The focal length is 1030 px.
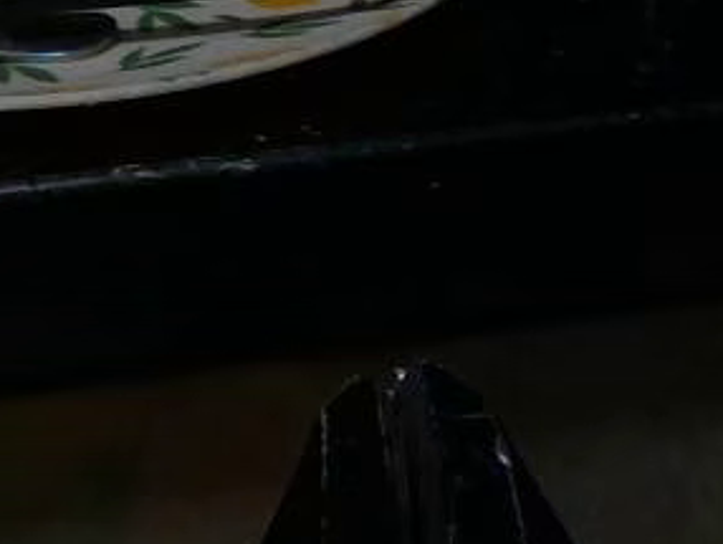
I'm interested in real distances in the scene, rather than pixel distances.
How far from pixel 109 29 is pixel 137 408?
0.080m

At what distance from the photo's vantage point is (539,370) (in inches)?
9.31

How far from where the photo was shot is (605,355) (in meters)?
0.238

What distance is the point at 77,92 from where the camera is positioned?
0.169m

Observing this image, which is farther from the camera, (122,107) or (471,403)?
(122,107)

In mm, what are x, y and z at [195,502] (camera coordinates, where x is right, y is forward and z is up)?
(-39, 244, -54)

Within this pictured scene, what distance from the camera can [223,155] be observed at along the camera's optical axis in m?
0.164

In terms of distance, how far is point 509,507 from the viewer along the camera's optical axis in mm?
85

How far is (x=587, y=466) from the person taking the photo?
0.863 ft

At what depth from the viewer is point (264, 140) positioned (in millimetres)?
167

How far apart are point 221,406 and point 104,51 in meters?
0.081

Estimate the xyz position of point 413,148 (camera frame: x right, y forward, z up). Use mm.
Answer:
(8, 166, 20)

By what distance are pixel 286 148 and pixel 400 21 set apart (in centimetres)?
4.6

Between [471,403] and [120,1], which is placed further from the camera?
[120,1]

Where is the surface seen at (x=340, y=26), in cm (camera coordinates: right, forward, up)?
(-0.4, 19.3, 4.7)

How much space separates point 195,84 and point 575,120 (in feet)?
0.210

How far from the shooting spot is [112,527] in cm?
24.5

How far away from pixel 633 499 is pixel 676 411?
0.034m

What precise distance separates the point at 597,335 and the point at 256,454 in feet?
0.267

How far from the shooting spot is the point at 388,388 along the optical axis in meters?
0.108
